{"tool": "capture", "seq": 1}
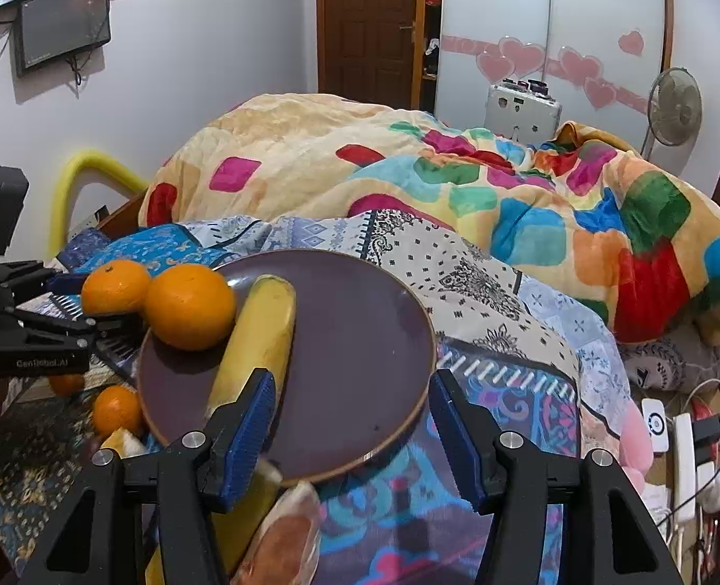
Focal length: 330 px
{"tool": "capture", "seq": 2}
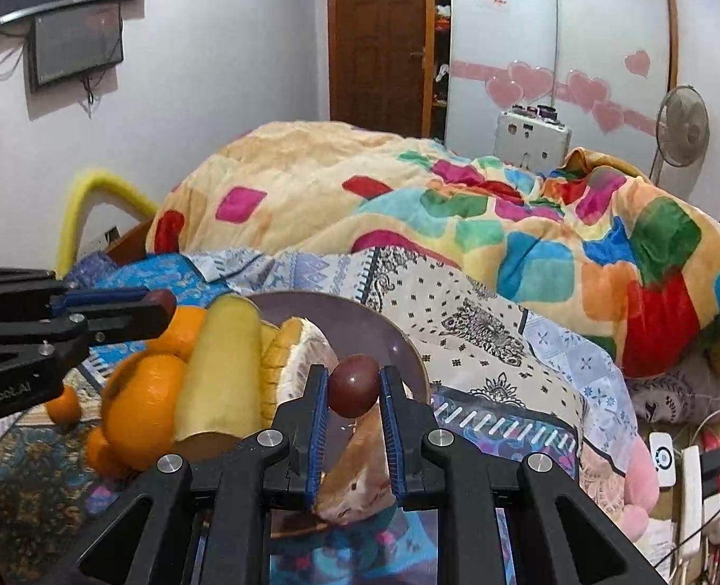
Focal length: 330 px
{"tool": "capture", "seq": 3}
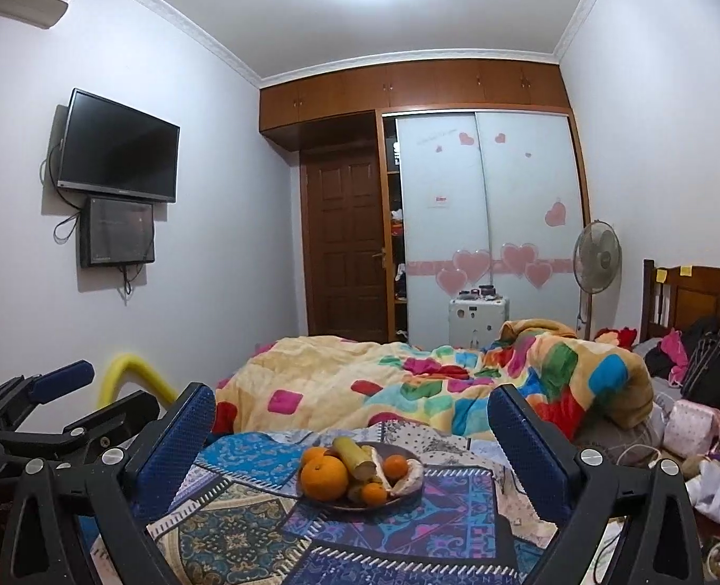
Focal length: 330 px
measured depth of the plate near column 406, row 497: 40 cm
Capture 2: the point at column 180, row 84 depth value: 115 cm
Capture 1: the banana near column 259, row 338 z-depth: 17 cm
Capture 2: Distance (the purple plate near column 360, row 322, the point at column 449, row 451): 18 cm
